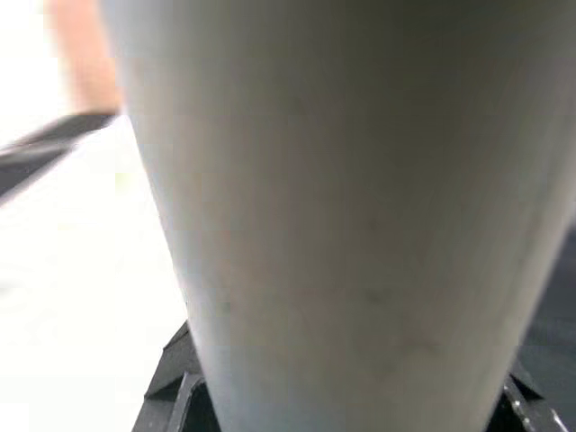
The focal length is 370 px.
What depth would a depth sensor at the camera report for the leg at (360, 216)? (Unit: mm) 41 millimetres
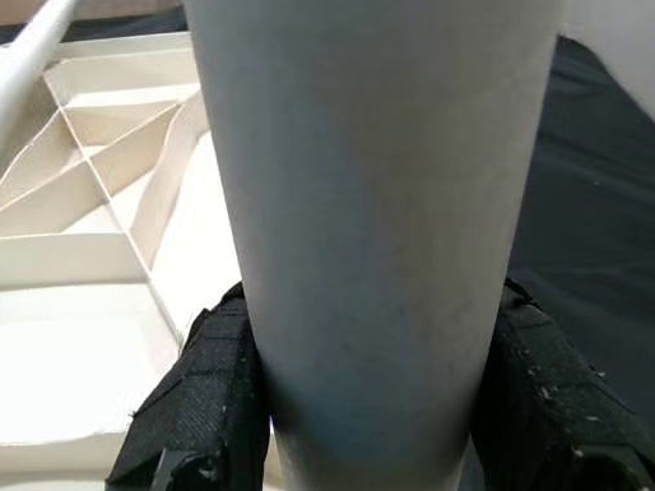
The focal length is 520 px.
What depth would a depth sensor at the camera report for the spot at pixel (337, 450)? (Unit: mm) 73 millimetres
